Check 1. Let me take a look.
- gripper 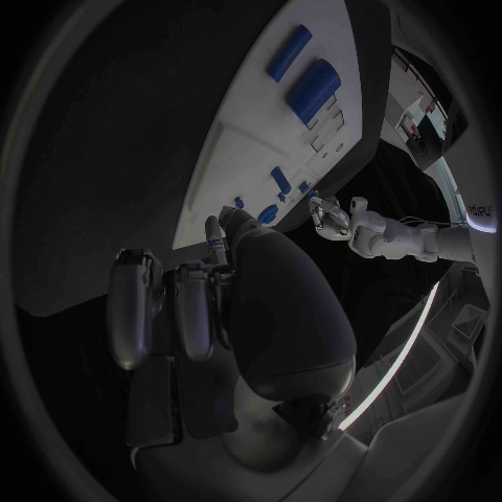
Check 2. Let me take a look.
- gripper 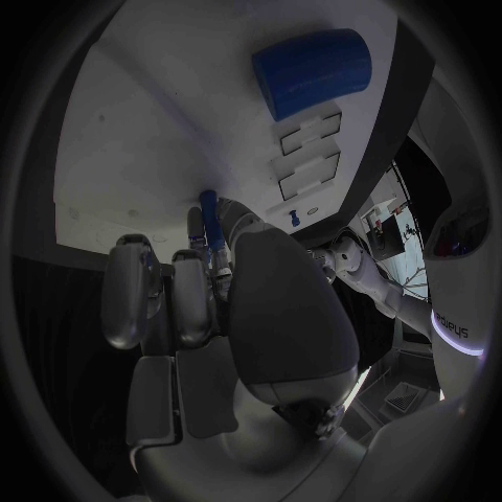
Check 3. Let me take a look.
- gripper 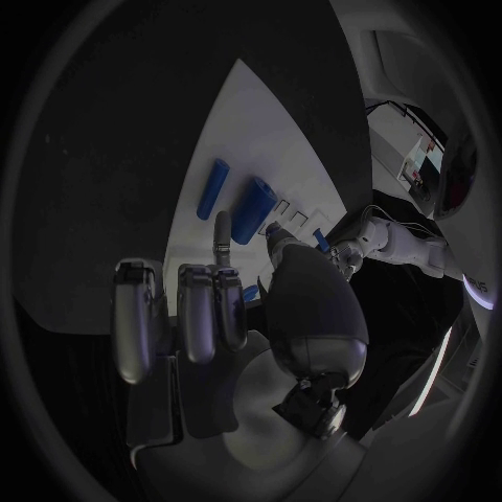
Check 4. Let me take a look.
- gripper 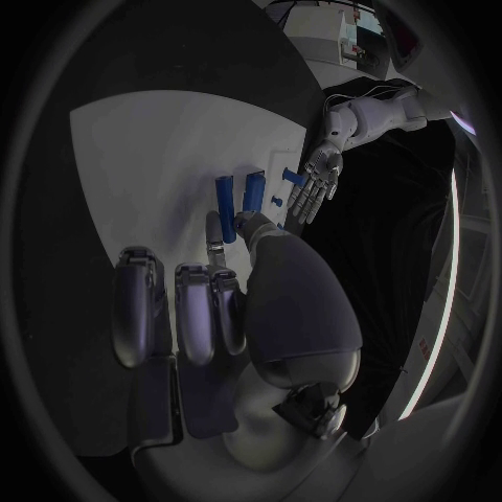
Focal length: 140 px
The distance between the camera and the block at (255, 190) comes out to 16.2 cm.
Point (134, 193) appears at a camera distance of 8.0 cm.
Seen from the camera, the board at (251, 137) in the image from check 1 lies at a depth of 13.9 cm.
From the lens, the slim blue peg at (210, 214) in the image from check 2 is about 11.8 cm away.
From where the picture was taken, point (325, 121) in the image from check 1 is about 15.3 cm away.
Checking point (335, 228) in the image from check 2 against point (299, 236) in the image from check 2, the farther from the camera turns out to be point (335, 228) in the image from check 2.
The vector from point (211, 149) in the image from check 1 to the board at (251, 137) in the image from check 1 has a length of 4.8 cm.
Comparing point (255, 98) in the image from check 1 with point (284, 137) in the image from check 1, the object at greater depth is point (284, 137) in the image from check 1.
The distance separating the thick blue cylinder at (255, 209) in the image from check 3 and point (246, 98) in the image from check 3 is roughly 8.0 cm.
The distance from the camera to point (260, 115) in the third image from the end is 8.3 cm.
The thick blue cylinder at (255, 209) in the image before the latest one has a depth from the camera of 13.5 cm.
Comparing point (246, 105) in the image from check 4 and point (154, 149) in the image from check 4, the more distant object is point (246, 105) in the image from check 4.
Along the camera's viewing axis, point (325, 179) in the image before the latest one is 18.2 cm out.
